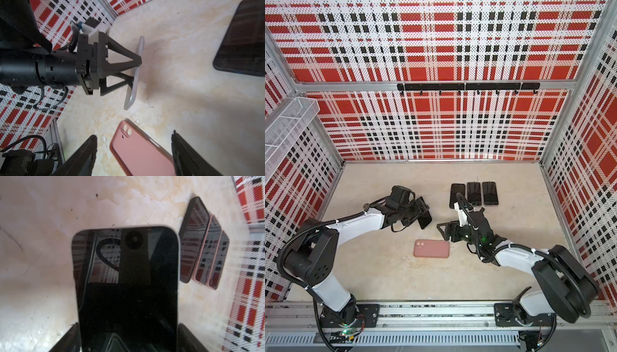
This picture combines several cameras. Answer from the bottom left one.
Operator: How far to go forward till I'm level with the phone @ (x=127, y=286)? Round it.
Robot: 0.01 m
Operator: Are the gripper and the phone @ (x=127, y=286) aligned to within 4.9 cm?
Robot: Yes
